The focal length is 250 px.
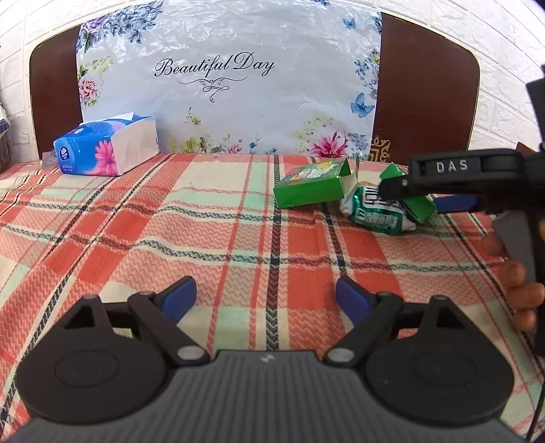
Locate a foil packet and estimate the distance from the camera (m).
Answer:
[374, 214], 0.204 m

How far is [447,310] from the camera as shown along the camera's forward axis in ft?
0.236

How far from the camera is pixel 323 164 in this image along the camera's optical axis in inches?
8.98

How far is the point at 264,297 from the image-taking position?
0.487 ft

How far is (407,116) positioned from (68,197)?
48.3cm

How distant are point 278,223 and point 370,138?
0.243m

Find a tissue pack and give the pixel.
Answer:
(105, 145)

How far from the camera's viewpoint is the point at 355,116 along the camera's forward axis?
33.7cm

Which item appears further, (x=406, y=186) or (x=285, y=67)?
(x=285, y=67)

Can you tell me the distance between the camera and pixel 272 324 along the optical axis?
0.436ft

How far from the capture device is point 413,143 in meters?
0.351

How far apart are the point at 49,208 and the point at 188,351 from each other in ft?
0.906

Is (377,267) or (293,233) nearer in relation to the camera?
(377,267)

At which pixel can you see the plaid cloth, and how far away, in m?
(170, 238), 0.187 m

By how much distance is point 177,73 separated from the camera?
30.6 cm

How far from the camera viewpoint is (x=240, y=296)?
0.149 m

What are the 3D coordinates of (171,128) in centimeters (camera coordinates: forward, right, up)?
(35.1, -14.3, 14.0)

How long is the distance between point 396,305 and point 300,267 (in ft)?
0.304

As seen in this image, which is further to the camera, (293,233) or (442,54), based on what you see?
(442,54)

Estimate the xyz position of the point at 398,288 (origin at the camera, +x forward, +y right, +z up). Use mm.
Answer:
(157, 94, -48)
